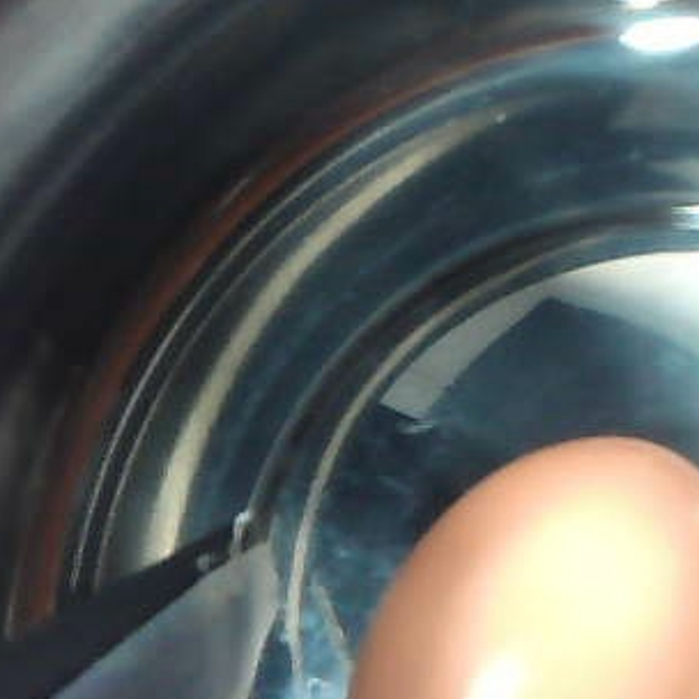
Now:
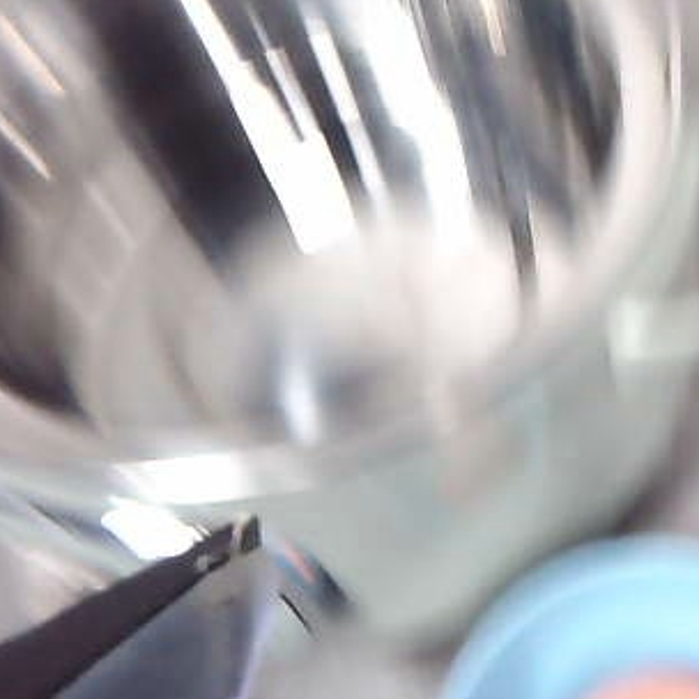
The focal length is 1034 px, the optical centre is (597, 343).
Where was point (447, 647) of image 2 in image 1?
out of view
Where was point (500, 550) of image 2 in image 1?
out of view
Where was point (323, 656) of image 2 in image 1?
out of view
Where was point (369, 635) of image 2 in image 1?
out of view
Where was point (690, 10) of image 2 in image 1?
out of view
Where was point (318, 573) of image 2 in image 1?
out of view
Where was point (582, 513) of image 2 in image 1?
out of view
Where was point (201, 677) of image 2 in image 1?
on the gripper
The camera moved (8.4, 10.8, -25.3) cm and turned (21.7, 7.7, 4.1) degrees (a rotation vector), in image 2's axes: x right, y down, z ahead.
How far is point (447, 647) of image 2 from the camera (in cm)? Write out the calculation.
Same point in image 1: out of view, so can't triangulate
Depth ≈ 35.2 cm
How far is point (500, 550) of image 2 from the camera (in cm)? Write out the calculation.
Same point in image 1: out of view, so can't triangulate
Depth ≈ 29.9 cm
